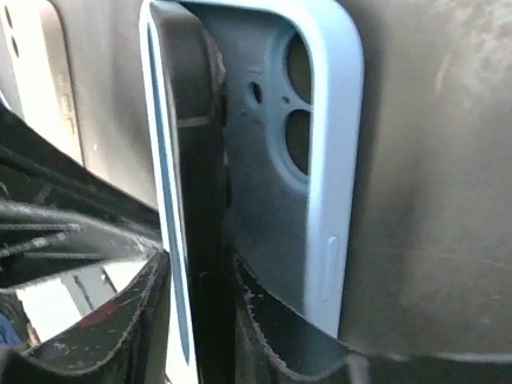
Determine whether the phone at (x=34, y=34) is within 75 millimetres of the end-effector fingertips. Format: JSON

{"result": false}

